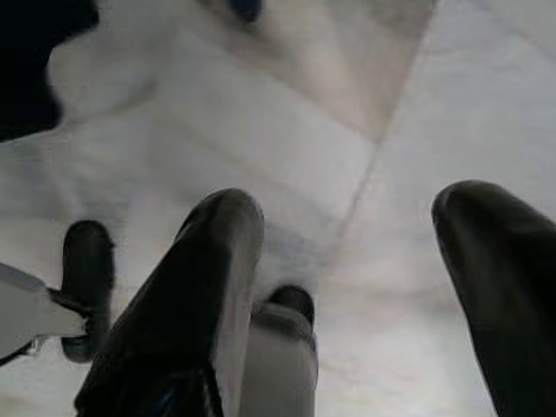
1. Would the spot at <480, 354> be farther from the viewpoint than the spot at <292, 14>? Yes or no?
No
2. How far from the camera would you say the spot at <256, 115> is? Tell me briefly.
Its depth is about 62.2 cm.
3. Looking at this photo, what's the depth of the spot at <302, 276>? Tell me briefly.
It's roughly 63.2 cm from the lens.
4. How far away does the spot at <98, 29> sit from the point where this was shot? Tell me briefly.
Around 61.6 cm.
5. Could you estimate how far the spot at <416, 27> is from the camera? Tell me briefly.
Roughly 61.9 cm from the viewpoint.
6. i need the depth for the spot at <157, 198>
Tell me briefly.
Its depth is about 62.7 cm.
